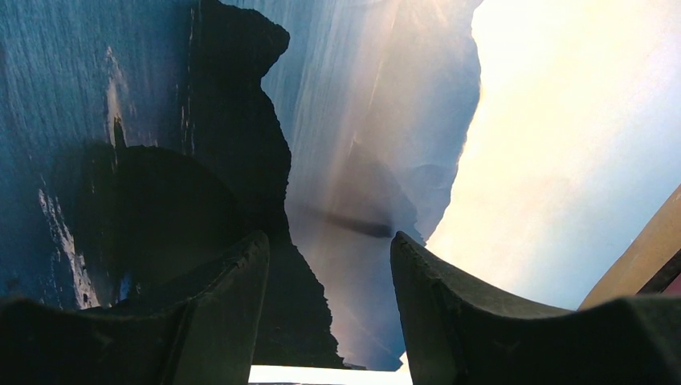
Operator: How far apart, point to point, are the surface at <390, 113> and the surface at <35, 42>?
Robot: 112 mm
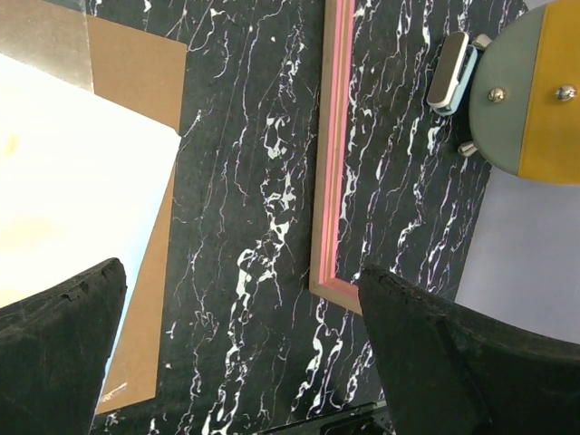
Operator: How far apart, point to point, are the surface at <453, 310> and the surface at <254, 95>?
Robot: 301 mm
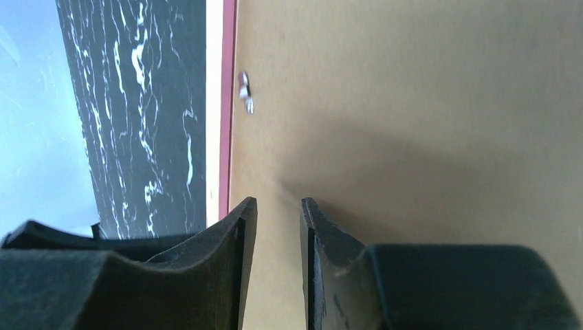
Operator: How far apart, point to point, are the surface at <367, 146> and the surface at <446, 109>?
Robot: 34 mm
